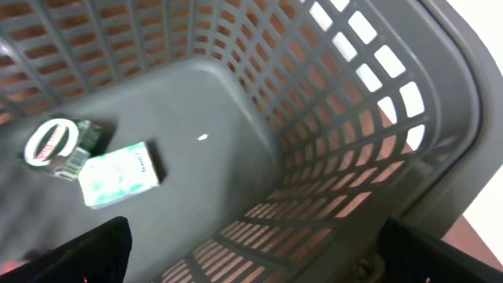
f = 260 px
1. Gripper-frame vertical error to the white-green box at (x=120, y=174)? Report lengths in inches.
down 3
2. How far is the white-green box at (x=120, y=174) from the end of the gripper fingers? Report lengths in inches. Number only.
9
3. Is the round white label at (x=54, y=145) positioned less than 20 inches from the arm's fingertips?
yes
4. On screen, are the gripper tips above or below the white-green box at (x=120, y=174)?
below
